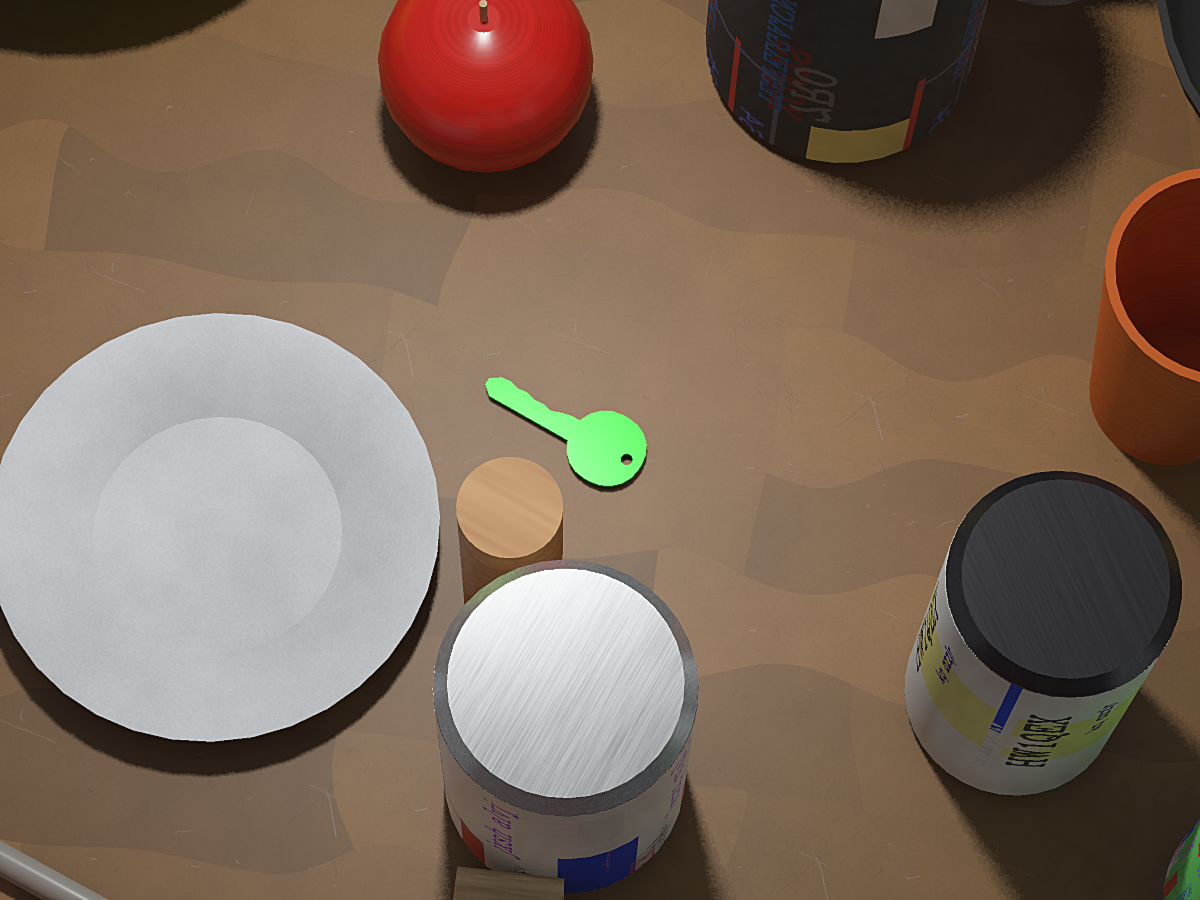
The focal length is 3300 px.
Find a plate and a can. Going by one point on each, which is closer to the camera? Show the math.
Plate: at (215, 527), depth ~ 104.0 cm
Can: at (1040, 631), depth ~ 90.9 cm
Comparison: 90.9 < 104.0
Answer: can
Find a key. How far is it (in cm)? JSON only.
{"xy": [583, 437], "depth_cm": 105.3}
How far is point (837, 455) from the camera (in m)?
1.06
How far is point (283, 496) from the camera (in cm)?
104.4
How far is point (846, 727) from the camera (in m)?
1.02
